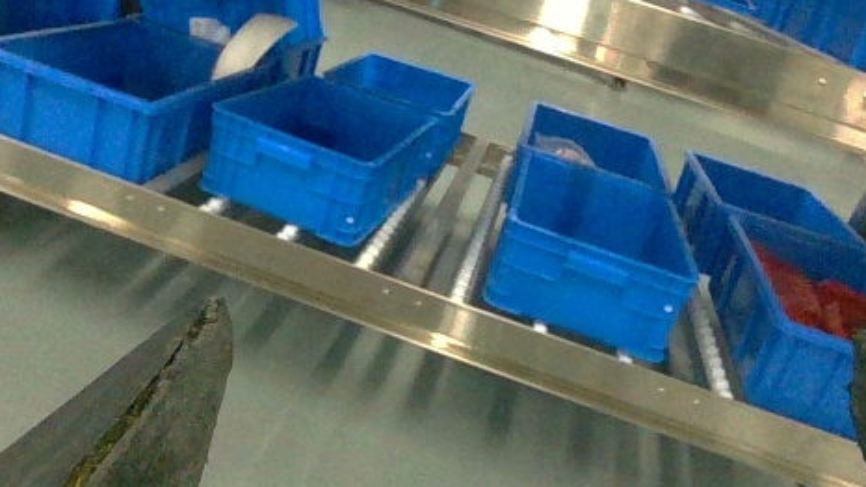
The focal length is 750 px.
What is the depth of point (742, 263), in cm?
143.6
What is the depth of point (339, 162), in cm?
127.9
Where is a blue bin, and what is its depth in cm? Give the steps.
Pixel: (593, 261)
Edge pixels: (503, 225), (692, 288)
Apparent size = √((692 − 503)² + (288 − 225)²) = 199 px
Actual size ≈ 32.2 cm
Distance from the camera = focal length × actual size ÷ apparent size = 750 × 32.2 ÷ 199 = 121.4 cm
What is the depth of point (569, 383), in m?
1.250
